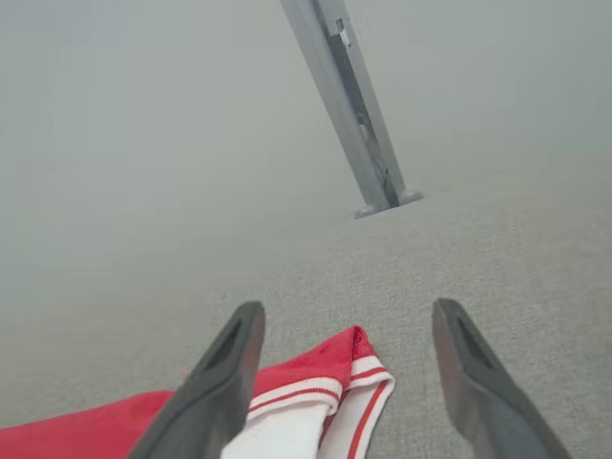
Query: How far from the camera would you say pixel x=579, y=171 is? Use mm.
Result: It's 307 mm away.
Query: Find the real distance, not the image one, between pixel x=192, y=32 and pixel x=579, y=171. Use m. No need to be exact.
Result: Approximately 0.54 m.
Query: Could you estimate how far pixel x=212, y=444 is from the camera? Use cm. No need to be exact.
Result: 7 cm from the camera.
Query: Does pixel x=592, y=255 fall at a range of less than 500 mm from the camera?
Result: Yes
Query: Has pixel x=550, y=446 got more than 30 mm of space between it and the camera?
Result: Yes
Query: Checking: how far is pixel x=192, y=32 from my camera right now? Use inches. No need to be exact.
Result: Close to 25 in.
